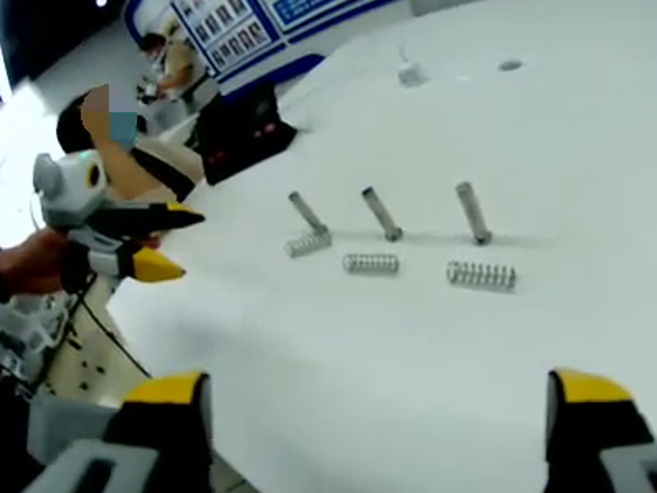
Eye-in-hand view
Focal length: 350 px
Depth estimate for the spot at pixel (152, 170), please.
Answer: Approx. 35.7 inches.
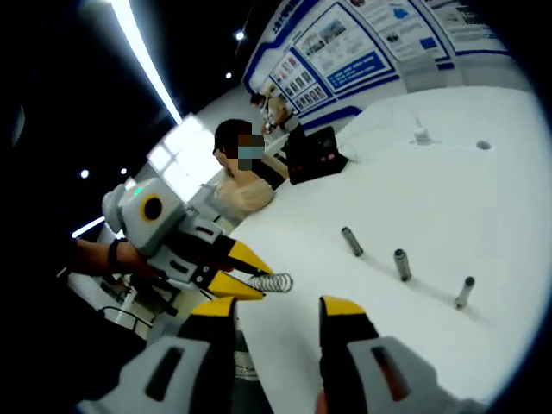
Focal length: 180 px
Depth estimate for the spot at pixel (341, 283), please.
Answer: Approx. 9.6 inches.
